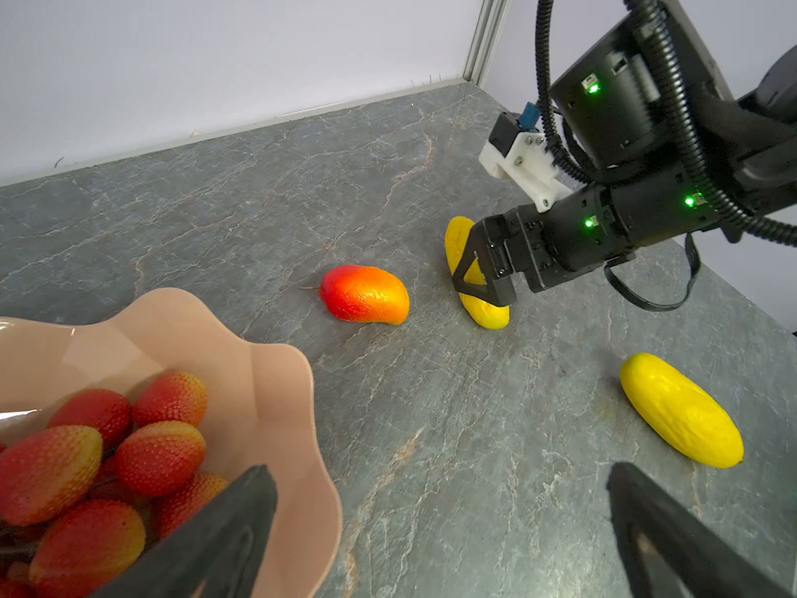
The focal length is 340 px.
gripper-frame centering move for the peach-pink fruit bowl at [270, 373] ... Left: 0.109 m; down: 0.059 m
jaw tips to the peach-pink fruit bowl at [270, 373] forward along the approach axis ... 0.122 m
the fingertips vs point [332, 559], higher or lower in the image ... Higher
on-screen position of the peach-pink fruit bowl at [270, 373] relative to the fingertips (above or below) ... Above
